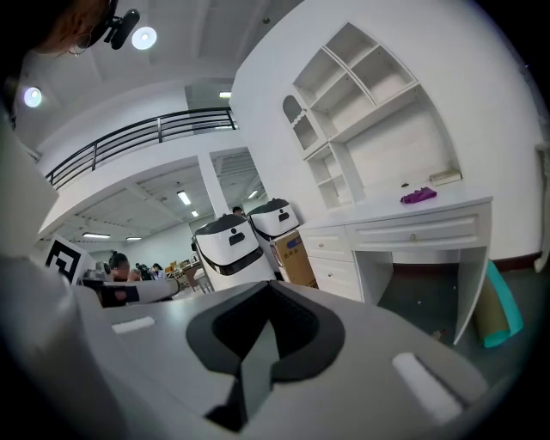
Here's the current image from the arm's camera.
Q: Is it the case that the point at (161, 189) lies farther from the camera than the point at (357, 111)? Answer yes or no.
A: Yes.
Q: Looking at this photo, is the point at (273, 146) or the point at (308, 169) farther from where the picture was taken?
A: point at (273, 146)
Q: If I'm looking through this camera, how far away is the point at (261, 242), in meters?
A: 1.54
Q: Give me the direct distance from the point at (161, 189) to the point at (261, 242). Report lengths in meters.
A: 2.98
